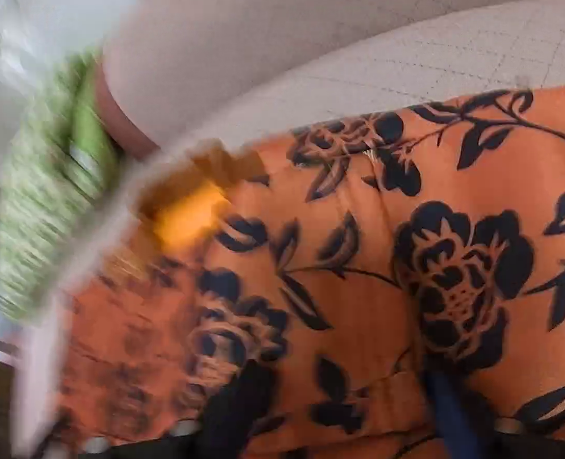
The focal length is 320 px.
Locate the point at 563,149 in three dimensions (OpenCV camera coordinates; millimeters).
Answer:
(105, -36, 85)

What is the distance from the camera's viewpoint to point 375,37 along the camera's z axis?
26.2 centimetres

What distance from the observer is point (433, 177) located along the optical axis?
0.118 m

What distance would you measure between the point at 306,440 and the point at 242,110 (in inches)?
11.47

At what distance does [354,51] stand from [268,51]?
131 mm

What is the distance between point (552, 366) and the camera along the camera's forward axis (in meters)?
0.061

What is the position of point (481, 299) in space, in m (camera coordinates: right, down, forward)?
(0.064, 0.022, 0.087)

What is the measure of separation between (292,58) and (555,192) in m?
0.311

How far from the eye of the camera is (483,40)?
0.185m

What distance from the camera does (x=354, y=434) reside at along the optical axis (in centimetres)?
8.6

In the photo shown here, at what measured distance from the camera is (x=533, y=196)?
0.086m

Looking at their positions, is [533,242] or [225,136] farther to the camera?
[225,136]

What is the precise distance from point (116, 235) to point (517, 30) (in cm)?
43.8

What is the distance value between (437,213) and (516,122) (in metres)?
0.057

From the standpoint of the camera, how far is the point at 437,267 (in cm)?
10.2

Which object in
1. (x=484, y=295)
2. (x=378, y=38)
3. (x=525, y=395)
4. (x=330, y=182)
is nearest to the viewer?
(x=525, y=395)

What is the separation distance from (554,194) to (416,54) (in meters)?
0.187

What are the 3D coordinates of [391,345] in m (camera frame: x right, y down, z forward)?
(0.036, 0.038, 0.097)

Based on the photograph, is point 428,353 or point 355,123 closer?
point 428,353

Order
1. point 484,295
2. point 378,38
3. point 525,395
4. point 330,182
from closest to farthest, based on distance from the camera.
1. point 525,395
2. point 484,295
3. point 330,182
4. point 378,38

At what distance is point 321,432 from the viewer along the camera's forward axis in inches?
3.58

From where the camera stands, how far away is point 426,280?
10.3 cm

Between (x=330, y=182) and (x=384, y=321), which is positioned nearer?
(x=384, y=321)
